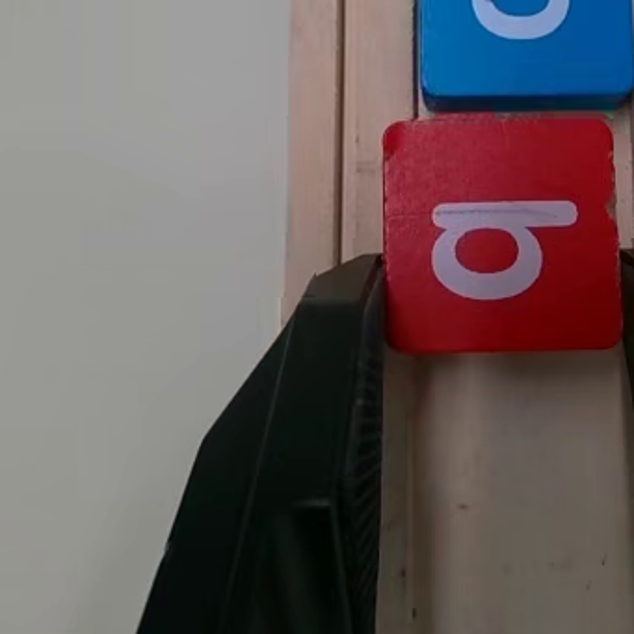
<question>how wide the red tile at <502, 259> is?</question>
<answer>2.8 cm.</answer>
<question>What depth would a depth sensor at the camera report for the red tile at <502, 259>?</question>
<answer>8.9 cm.</answer>
